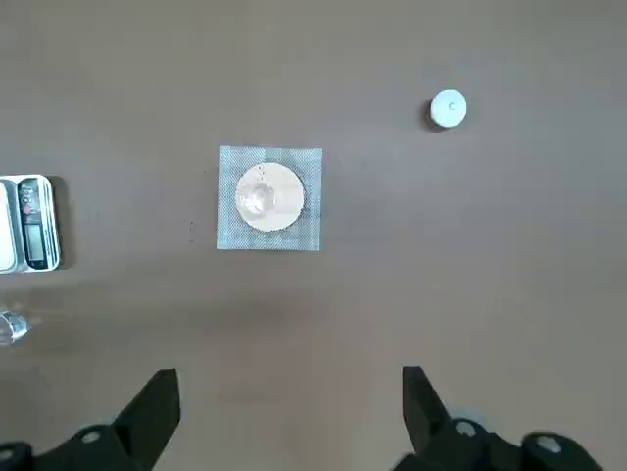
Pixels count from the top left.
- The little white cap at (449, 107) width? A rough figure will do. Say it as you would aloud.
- Fifty-two millimetres
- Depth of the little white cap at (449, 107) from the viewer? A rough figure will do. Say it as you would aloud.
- Five hundred forty-three millimetres
